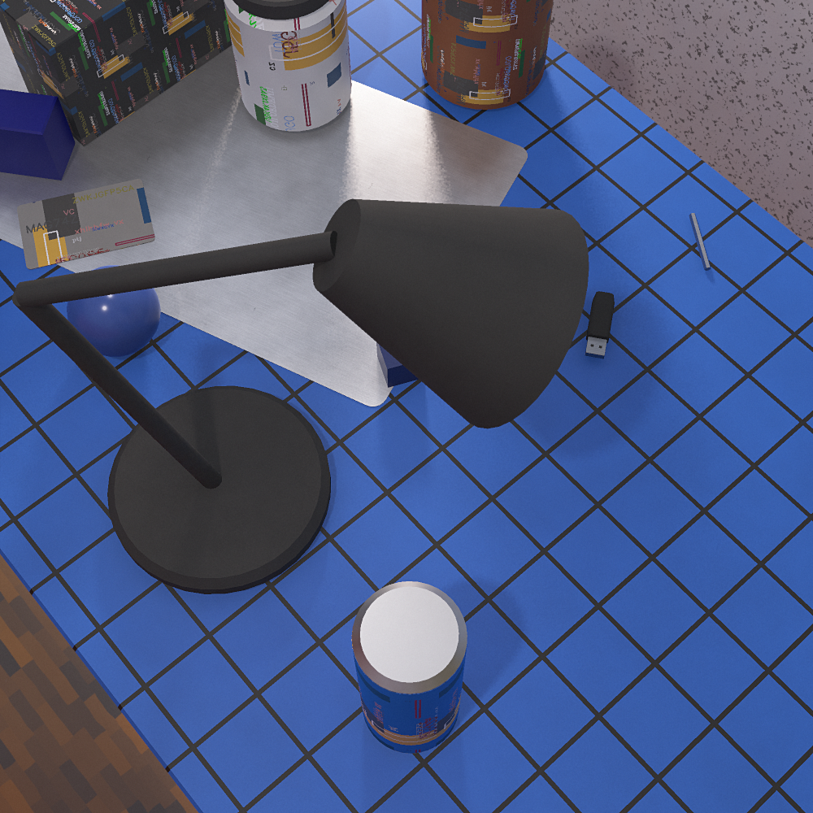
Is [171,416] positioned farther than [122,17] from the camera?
No

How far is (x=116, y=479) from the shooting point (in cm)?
72.7

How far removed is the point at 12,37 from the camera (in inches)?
32.36

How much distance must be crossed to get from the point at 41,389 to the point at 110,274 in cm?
26.6

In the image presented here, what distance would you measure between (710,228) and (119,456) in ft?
1.356

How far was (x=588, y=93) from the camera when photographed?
2.897 ft

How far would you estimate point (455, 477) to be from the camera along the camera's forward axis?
746mm

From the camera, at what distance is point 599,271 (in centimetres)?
81.3

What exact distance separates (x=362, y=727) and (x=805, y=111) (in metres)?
0.701

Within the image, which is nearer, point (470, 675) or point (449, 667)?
point (449, 667)

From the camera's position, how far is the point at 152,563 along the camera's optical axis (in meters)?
0.704

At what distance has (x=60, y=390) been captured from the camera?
0.776 meters

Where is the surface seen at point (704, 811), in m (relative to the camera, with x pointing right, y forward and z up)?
(0.158, 0.655, -0.215)

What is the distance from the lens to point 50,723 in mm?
1503

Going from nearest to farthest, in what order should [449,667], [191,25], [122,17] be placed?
[449,667] → [122,17] → [191,25]

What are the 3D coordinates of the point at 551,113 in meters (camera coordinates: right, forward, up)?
(0.103, 0.875, 0.207)

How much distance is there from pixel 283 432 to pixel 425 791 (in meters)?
0.223

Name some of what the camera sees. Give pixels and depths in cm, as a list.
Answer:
- ball [117,320]: 74.2 cm
- plug [599,324]: 78.2 cm
